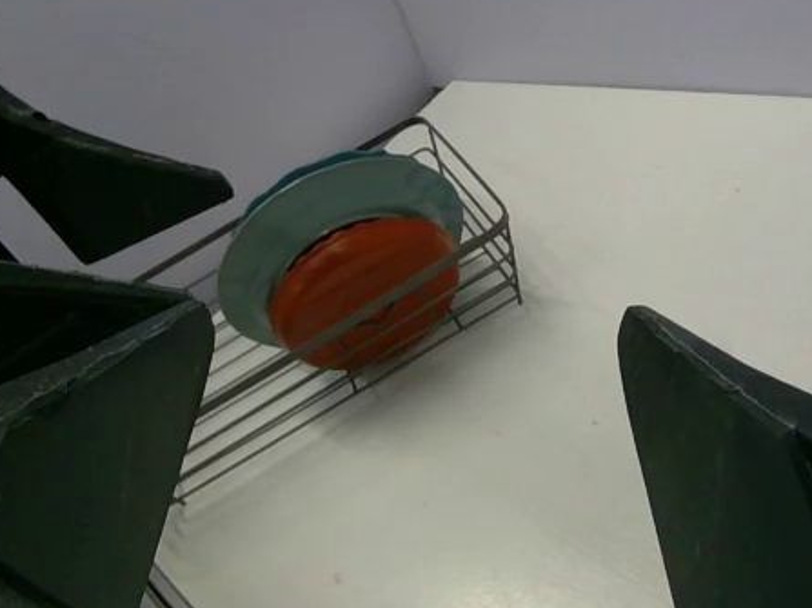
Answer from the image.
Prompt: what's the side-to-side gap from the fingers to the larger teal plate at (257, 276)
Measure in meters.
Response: left 0.14

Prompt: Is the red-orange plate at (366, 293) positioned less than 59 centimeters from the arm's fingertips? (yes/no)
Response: yes

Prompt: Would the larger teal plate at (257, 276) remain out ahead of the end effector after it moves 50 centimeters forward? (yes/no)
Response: no

